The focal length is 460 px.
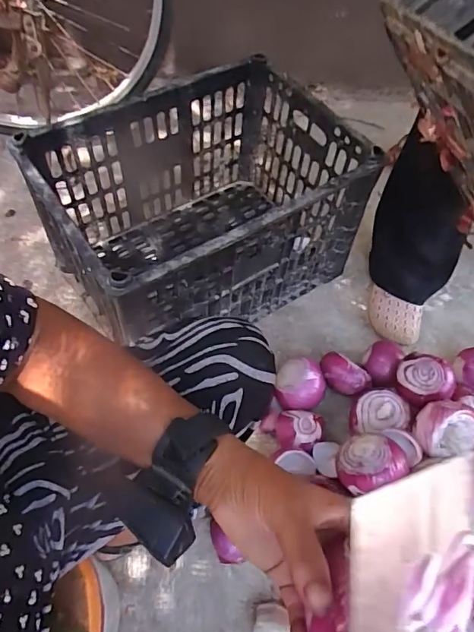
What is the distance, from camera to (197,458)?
0.30 metres

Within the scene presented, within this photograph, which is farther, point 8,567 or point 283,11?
point 283,11

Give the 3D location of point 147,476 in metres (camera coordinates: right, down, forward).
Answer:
(-0.064, 0.116, 0.324)

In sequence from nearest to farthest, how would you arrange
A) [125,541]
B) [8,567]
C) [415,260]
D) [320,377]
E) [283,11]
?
[8,567] → [125,541] → [320,377] → [415,260] → [283,11]

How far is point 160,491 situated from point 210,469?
0.132 feet

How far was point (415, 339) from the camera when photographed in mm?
849

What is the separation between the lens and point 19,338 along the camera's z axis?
1.031 feet

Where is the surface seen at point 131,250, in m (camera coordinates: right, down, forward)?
(-0.209, -0.130, 0.914)

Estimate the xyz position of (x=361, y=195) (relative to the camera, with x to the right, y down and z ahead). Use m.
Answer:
(0.205, -0.197, 0.755)

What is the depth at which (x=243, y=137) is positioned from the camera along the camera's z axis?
939mm

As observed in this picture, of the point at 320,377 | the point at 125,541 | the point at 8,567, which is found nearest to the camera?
the point at 8,567

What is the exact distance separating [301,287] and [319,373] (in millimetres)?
231

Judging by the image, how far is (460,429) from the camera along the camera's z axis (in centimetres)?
64.7

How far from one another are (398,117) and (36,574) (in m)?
1.25

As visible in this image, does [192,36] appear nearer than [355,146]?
No

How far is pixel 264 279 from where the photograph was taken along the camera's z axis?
794mm

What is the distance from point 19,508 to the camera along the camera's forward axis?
356 mm

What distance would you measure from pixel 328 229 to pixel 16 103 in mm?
825

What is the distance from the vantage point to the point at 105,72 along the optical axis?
1171 millimetres

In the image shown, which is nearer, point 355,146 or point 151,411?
point 151,411

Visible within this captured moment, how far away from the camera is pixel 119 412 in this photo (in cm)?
32.3

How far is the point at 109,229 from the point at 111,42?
0.35 meters

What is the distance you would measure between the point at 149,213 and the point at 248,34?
74.9 centimetres
